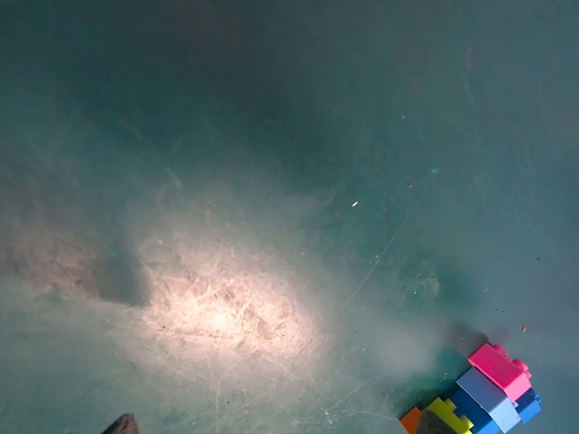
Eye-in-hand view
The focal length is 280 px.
Project the fingertip-to-pink lego brick vector onto the approach axis: how long is it in m? Round it. Leave out the unit.
0.09
In this wrist-cam shot, is the pink lego brick right of the fingers? (yes/no)
Yes
